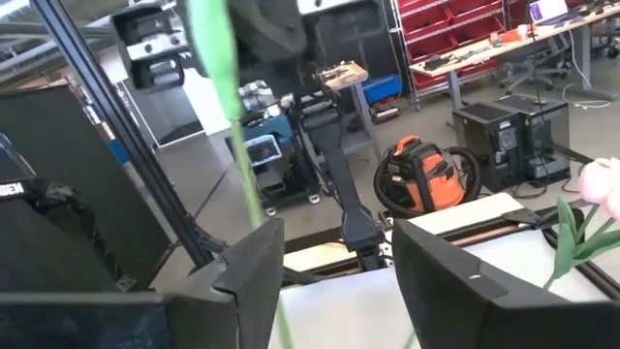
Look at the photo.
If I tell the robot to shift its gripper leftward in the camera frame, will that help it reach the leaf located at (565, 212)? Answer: no
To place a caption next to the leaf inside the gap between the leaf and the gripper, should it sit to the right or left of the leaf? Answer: left
